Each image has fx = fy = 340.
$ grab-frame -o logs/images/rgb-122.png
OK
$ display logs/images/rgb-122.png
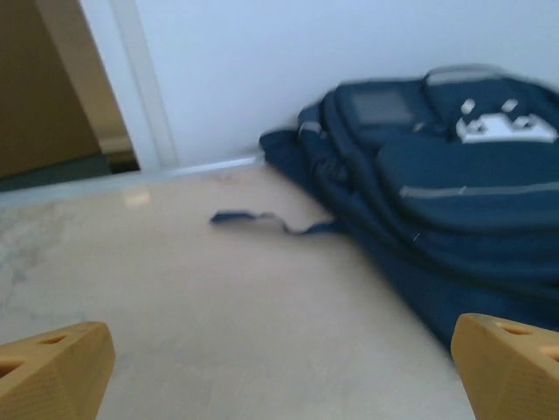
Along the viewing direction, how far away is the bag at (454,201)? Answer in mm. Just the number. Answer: 313
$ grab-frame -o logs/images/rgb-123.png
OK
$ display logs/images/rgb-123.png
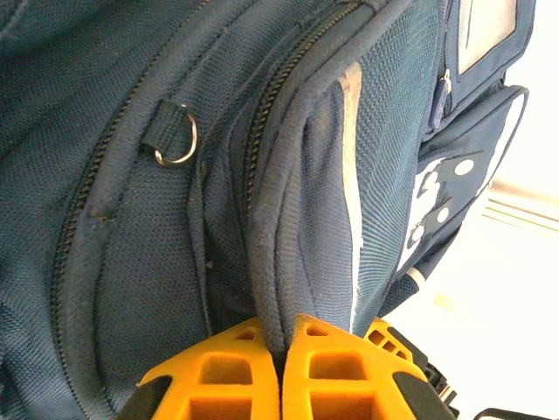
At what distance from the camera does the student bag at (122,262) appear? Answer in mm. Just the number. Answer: 81
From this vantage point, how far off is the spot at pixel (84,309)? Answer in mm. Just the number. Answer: 80
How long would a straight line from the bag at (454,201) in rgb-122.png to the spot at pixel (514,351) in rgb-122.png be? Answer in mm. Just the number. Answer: 272
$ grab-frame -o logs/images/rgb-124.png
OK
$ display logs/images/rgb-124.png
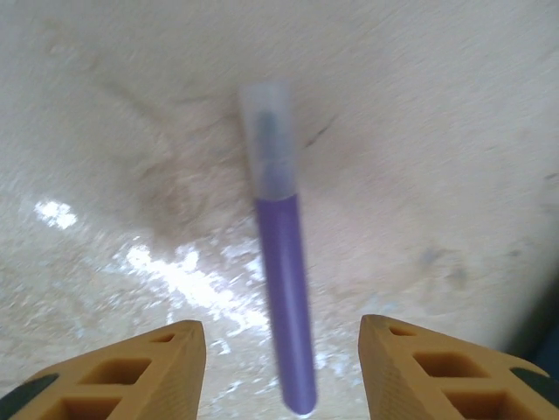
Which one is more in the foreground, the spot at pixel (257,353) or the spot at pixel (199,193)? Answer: spot at pixel (199,193)
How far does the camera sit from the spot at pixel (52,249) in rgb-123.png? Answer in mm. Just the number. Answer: 76
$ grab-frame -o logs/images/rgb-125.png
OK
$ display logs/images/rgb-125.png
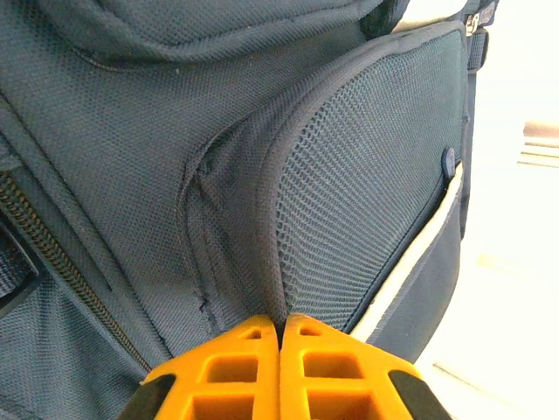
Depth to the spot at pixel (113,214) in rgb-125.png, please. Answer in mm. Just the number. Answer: 91
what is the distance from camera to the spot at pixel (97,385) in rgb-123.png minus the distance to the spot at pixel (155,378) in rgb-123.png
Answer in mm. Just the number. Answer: 25
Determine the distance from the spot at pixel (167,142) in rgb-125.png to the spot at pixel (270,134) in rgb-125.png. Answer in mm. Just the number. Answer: 29
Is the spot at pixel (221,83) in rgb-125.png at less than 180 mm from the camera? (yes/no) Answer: yes
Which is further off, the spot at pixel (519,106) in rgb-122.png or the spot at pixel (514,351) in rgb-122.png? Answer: spot at pixel (519,106) in rgb-122.png
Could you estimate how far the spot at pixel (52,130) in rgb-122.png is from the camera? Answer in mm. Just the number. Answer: 1740
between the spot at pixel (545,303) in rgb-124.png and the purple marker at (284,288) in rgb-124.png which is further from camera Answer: spot at pixel (545,303) in rgb-124.png
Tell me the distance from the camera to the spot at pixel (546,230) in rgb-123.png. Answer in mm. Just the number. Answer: 710
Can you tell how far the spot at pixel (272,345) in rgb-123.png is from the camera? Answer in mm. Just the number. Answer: 72
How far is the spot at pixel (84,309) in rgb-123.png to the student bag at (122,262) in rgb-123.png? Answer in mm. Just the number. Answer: 14
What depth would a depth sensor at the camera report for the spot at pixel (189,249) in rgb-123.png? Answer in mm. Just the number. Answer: 85
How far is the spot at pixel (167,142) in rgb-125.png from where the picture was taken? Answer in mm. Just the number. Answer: 95
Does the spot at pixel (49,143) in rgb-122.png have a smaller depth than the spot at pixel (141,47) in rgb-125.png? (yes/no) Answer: no
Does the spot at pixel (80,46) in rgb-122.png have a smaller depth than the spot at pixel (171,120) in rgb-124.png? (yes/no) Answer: no
